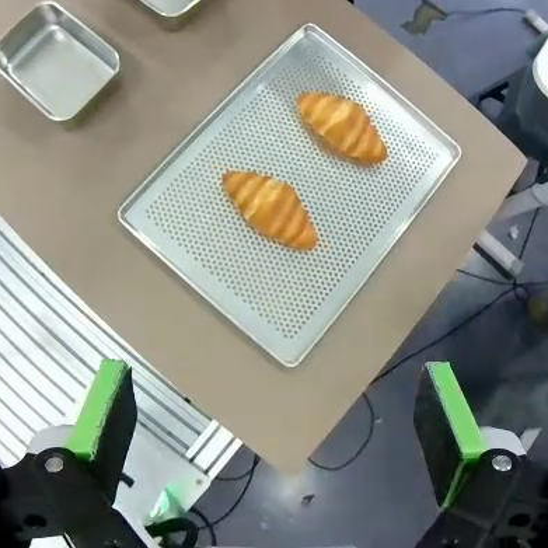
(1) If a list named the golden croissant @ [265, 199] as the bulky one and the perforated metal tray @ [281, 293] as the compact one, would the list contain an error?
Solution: yes
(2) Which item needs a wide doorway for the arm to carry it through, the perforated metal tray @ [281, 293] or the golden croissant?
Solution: the perforated metal tray
